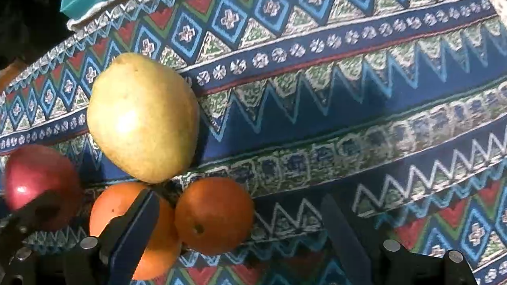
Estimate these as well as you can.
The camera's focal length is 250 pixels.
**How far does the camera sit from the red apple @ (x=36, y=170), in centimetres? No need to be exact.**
13 cm.

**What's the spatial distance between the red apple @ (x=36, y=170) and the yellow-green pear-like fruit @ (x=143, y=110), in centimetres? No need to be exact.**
10 cm.

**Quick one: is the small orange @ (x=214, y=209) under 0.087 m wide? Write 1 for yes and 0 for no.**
1

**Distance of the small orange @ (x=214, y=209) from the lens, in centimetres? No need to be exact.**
12 cm.

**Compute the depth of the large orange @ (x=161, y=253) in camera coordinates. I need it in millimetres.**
122 mm.

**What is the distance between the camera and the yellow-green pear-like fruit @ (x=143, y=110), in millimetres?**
124 mm.

